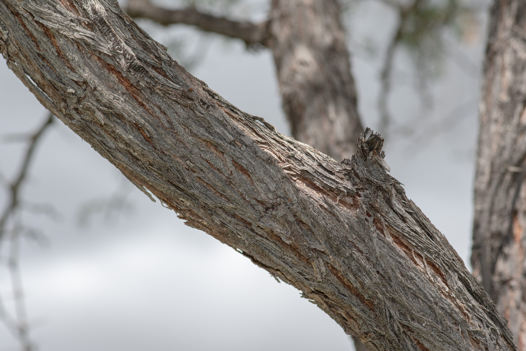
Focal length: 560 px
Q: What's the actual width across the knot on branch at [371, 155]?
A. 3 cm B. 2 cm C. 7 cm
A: A. 3 cm
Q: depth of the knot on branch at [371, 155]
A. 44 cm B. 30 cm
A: A. 44 cm
